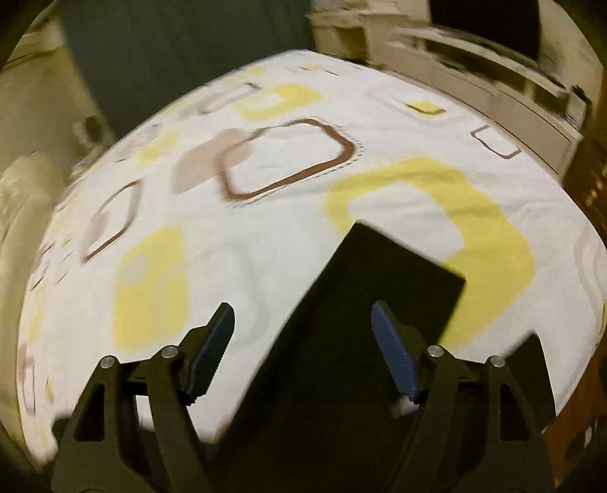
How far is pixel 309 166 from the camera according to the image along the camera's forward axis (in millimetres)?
349

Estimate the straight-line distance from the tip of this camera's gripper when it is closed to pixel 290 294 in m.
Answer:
0.117

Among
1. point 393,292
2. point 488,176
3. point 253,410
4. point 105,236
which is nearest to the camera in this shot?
point 253,410

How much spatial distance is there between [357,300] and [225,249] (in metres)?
0.181

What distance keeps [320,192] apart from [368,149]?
117 millimetres

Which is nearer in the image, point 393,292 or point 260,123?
point 393,292

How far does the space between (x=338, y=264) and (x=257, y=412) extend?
0.171m

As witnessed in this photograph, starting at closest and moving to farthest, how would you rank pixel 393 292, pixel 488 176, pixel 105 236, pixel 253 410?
pixel 253 410, pixel 393 292, pixel 488 176, pixel 105 236

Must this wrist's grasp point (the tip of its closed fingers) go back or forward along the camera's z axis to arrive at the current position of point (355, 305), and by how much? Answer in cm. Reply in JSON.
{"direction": "forward", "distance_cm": 8.8}

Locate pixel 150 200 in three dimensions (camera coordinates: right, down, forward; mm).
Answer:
(-342, -97, 439)

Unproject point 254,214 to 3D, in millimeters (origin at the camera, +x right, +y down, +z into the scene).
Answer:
(-67, -40, 321)

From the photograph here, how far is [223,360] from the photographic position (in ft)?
0.716

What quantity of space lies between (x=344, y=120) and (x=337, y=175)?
0.167m

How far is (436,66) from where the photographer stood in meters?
0.963

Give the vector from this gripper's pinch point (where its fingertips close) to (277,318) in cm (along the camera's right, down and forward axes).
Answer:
(-2.8, 4.1, 10.3)

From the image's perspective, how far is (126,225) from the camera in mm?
416

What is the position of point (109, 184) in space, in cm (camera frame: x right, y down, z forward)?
(-70.6, -21.4, 61.8)

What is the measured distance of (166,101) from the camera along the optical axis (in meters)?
1.922

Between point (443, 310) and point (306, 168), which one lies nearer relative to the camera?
point (443, 310)

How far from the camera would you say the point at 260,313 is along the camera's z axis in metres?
0.240

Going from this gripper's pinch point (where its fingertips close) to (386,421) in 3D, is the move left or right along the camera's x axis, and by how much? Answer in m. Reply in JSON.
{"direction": "right", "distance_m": 0.069}

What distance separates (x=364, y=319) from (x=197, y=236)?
261 mm

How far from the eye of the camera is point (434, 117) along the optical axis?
0.364 metres

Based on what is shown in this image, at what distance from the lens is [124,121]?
6.068ft

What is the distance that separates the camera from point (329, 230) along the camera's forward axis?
276 mm

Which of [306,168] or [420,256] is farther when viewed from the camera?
[306,168]

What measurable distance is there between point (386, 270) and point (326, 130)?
29.5 centimetres
